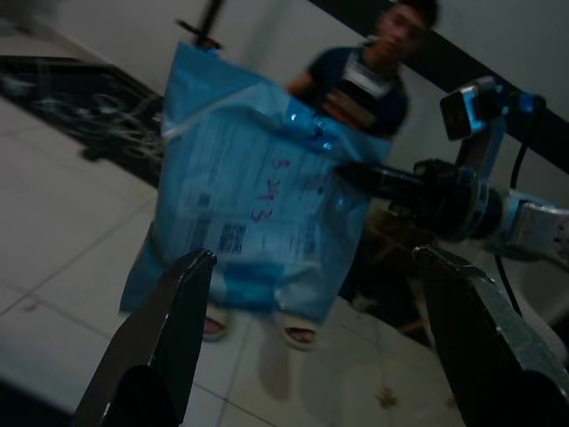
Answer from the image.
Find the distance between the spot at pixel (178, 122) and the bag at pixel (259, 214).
8.4 centimeters

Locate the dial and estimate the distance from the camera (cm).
no dial in view

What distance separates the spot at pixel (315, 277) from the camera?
28.9 centimeters

